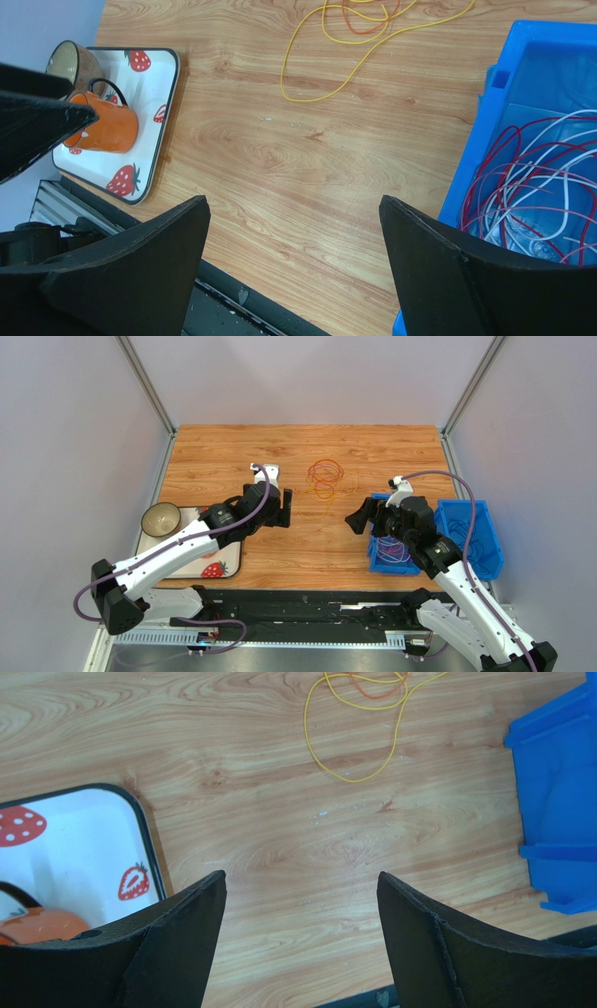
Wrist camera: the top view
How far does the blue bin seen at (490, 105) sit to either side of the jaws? 5 inches right
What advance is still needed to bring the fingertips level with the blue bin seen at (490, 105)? about 2 inches
